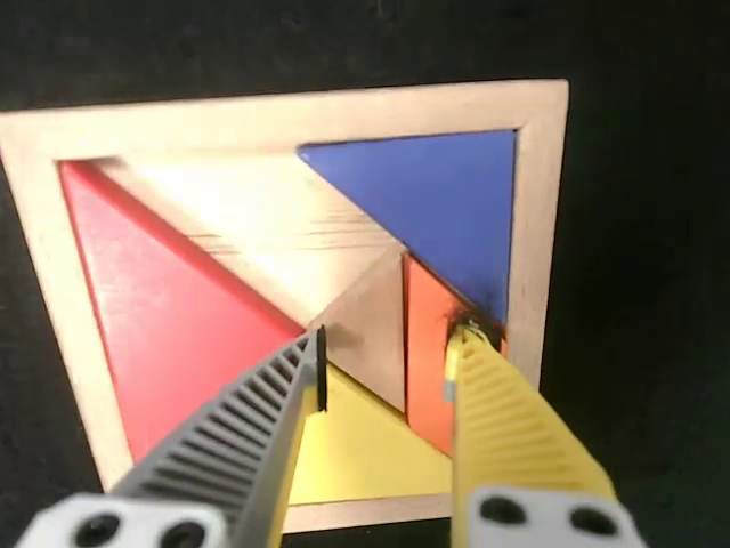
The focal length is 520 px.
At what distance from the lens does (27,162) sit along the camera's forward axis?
112 mm

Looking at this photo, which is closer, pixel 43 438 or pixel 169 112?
pixel 169 112

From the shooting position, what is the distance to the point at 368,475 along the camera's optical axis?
150 millimetres

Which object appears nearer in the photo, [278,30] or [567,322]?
[278,30]

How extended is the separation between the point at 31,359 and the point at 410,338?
0.318 ft

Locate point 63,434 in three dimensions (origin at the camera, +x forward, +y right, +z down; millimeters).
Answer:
(142, -79, 45)

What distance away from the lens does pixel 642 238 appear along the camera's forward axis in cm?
12.5

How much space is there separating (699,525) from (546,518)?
0.13 m

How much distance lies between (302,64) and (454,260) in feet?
0.18

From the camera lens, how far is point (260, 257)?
0.414 ft

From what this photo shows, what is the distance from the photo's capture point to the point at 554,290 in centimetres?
13.2

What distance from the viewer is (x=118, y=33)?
0.355ft

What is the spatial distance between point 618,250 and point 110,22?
0.411 feet

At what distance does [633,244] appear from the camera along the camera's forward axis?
4.95 inches

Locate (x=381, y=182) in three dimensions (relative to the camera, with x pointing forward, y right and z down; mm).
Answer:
(116, 6, -19)

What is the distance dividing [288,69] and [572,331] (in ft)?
0.32

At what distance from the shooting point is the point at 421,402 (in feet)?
0.46

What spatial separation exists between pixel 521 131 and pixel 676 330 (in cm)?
7.0

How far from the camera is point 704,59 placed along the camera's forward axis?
110 millimetres

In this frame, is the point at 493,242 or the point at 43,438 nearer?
the point at 493,242

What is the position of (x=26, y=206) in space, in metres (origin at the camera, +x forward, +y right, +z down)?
(0.115, -0.072, -0.014)
